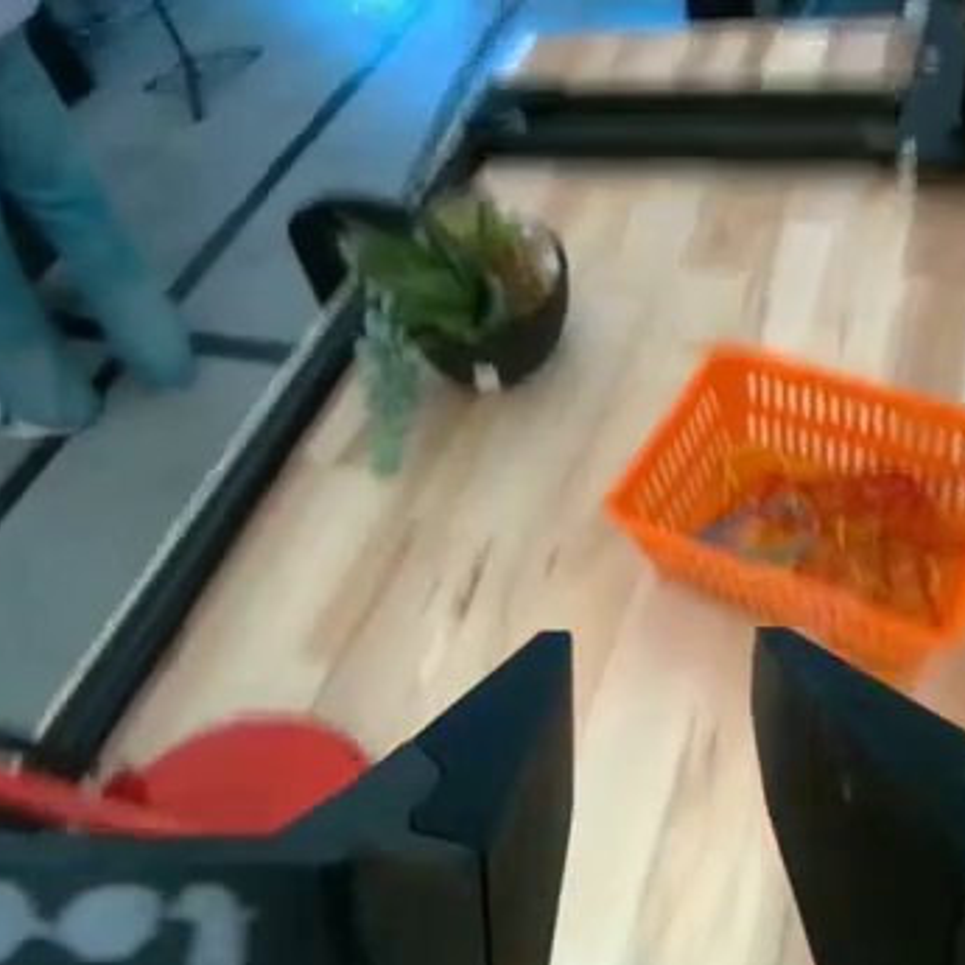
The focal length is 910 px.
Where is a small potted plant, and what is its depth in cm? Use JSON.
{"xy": [460, 267], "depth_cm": 45.6}
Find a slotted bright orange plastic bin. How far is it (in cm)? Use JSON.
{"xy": [846, 423], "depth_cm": 42.3}
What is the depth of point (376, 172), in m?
2.393
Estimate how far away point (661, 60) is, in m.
0.725
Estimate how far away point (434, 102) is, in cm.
255.2
